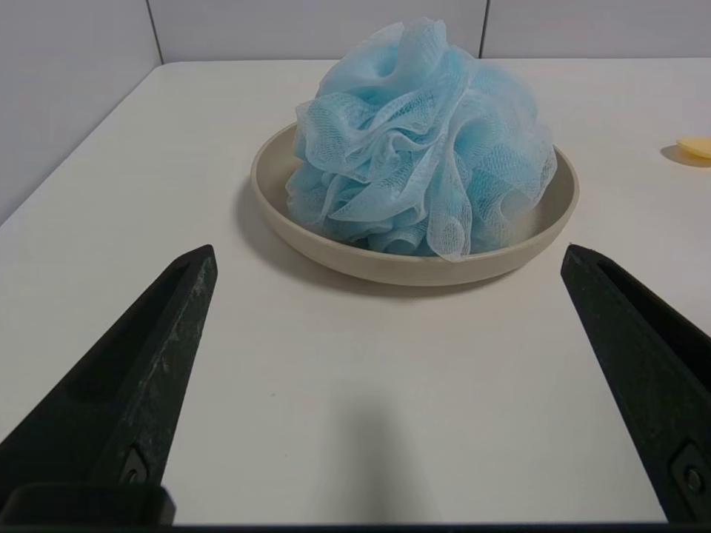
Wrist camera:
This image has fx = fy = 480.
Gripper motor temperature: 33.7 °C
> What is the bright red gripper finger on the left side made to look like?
The gripper finger on the left is not bright red; it is black.
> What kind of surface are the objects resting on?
A smooth white surface
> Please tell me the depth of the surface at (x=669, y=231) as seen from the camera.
32.0 cm
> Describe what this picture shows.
A light blue mesh bath pouf sits in a shallow beige dish on a white surface, with two dark gripper fingers in the foreground and part of a small yellow object at the right edge.
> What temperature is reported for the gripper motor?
The gripper motor temperature is 33.7 °C.
